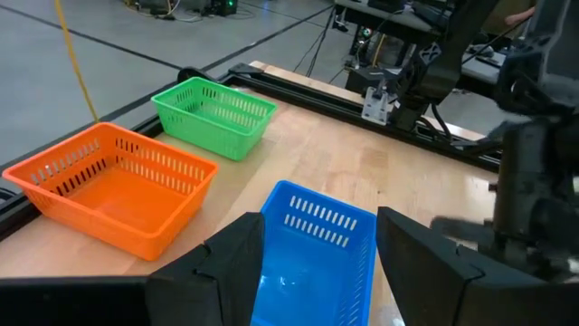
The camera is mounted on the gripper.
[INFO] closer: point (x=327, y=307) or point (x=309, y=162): point (x=327, y=307)
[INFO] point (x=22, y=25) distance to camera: 260.4 cm
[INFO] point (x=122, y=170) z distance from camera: 35.0 cm
